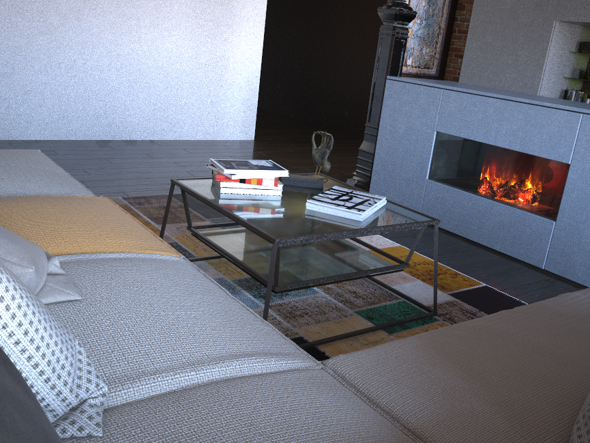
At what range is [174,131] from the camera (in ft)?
18.0

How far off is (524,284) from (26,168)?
230cm

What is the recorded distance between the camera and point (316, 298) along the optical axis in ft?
8.06

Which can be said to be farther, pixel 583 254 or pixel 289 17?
pixel 289 17

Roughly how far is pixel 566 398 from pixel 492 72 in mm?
5303

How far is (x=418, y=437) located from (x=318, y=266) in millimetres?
1235

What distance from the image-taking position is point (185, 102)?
17.9 ft

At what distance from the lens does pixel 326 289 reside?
2.56 meters

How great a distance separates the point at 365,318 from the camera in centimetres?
233

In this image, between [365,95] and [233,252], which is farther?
[365,95]

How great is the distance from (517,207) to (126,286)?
245 centimetres

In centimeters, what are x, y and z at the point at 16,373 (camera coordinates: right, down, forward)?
(-32, 17, 69)

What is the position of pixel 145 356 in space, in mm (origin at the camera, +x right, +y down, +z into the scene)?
(-275, 249, 1113)

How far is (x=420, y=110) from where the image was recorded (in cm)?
372

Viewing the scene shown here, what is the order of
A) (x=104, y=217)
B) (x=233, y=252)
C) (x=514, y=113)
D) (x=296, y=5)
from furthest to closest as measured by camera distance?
(x=296, y=5) → (x=514, y=113) → (x=233, y=252) → (x=104, y=217)

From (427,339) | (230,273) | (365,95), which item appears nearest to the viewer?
(427,339)

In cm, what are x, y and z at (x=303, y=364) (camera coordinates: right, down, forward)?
(2, 29, 124)

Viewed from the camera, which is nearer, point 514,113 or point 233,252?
point 233,252

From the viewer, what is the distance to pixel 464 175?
3.51 metres

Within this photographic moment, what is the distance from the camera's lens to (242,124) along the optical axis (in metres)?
5.88

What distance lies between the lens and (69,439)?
2.94ft

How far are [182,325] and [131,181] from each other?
2862 millimetres

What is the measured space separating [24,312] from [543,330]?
119 cm
